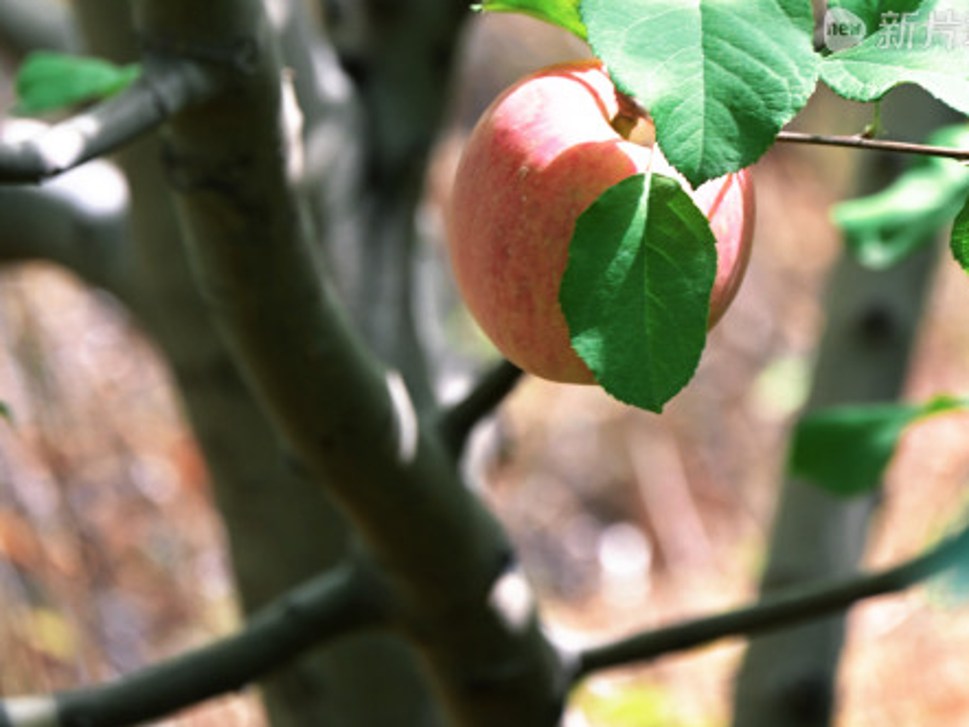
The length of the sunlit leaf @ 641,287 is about 5.6 centimeters.
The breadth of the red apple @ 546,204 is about 7.3 centimeters.
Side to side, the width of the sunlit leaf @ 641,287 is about 3.6 centimeters.
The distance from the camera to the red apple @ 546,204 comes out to 68.6 centimeters.
